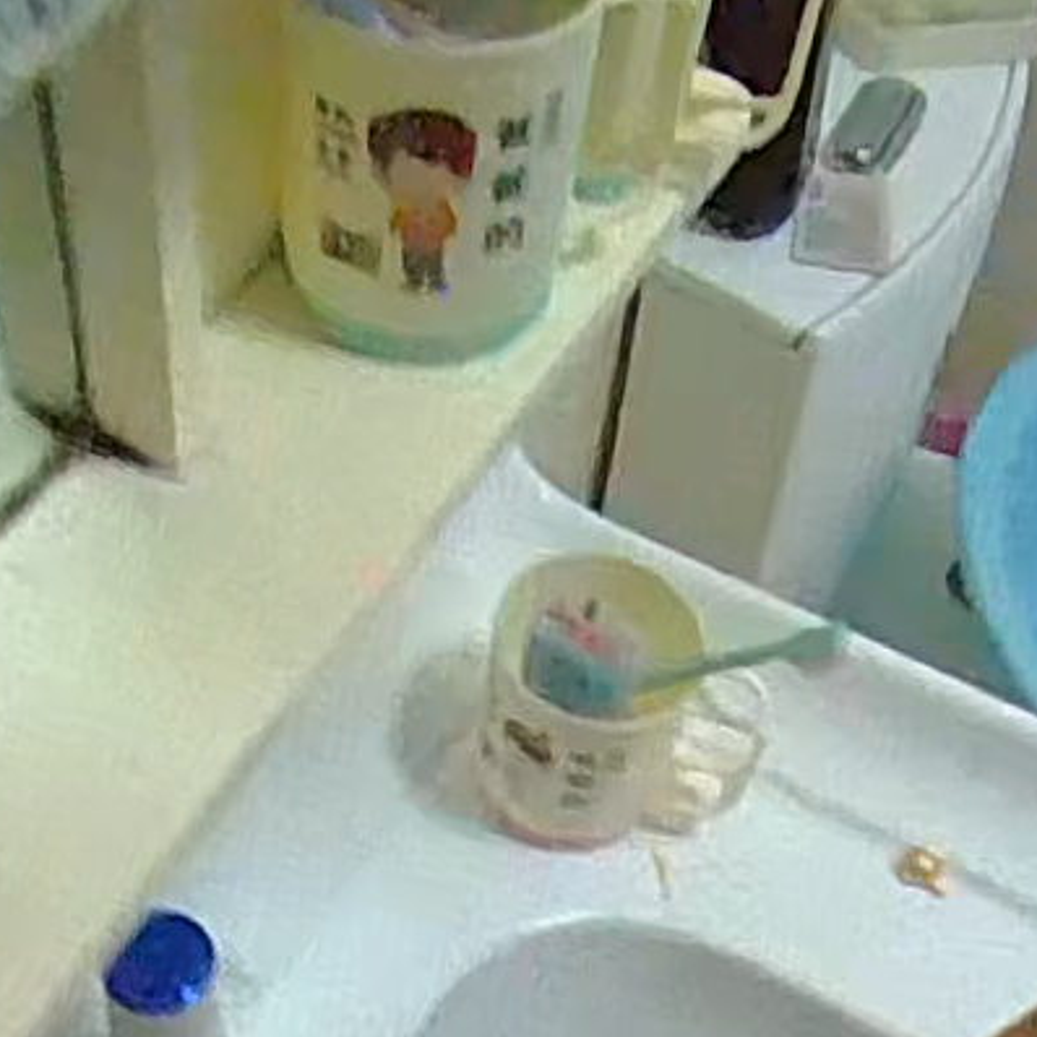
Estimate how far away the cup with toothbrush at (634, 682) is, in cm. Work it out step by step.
Edges: (487, 654), (836, 652)
True span across the view ≈ 13.6 cm
Span in the image = √((836 − 487)² + (654 − 652)²) = 349 px
Focal length ≈ 1600 px
Distance = focal length × true span ÷ span in the image = 1600 × 13.6 ÷ 349 = 62.3 cm
